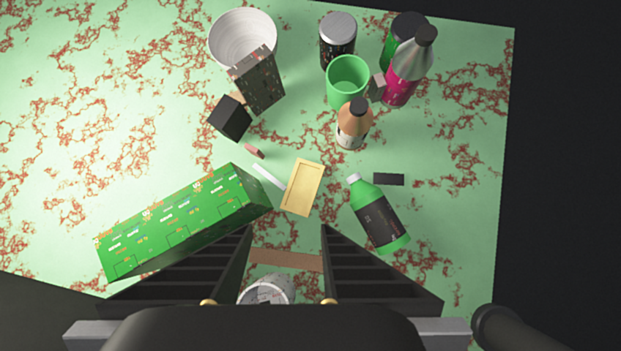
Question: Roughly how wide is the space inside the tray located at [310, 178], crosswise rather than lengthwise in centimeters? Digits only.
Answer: 4.5

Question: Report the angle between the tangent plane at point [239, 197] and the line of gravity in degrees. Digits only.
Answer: 90

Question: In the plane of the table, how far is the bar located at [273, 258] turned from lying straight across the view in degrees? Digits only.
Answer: 7

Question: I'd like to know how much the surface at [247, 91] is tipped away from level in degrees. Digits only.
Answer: 89

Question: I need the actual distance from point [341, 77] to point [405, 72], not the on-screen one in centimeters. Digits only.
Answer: 16.3

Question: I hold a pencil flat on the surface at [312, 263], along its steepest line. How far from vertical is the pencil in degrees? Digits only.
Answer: 90

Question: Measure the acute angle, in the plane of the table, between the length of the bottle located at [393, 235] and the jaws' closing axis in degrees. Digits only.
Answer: 61

